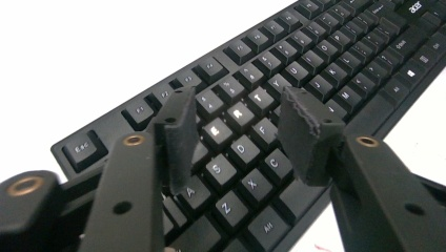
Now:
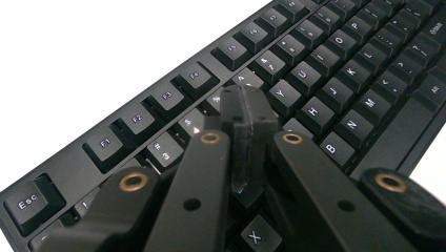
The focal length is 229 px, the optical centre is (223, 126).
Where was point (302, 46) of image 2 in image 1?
[295, 50]
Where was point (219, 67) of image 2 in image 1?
[229, 62]
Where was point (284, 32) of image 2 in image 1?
[281, 38]
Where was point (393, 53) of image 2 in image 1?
[366, 60]
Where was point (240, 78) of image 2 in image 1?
[245, 70]
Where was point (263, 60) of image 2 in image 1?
[264, 58]
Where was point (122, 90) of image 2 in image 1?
[149, 77]
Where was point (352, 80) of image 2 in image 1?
[333, 78]
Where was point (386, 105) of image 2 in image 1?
[358, 98]
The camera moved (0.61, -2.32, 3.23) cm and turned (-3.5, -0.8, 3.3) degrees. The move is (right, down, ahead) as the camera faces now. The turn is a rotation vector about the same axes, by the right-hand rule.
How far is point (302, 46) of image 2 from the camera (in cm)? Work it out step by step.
Match in image 1: (295, 50)
Lens distortion: small
With the camera's turn undone = (295, 50) rotated by (3.5, 0.8, -3.3) degrees = (295, 29)
Parallax in y = 29 - 46 = -17 px
Pixels from centre = 29 - 126 = -97 px
Depth = (focal length · move down - pixels from centre · move ahead) / parallax = (229 · (-2.32) - (-97) · 3.23) / (-17) = (-531.28 - (-313.31)) / (-17) = -217.97 / (-17) = 12.8 cm
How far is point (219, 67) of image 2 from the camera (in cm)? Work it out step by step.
Match in image 1: (229, 62)
Lens distortion: small
With the camera's turn undone = (229, 62) rotated by (3.5, 0.8, -3.3) degrees = (228, 46)
Parallax in y = 46 - 67 = -21 px
Pixels from centre = 46 - 126 = -80 px
Depth = (focal length · move down - pixels from centre · move ahead) / parallax = (229 · (-2.32) - (-80) · 3.23) / (-21) = (-531.28 - (-258.4)) / (-21) = -272.88 / (-21) = 13.0 cm
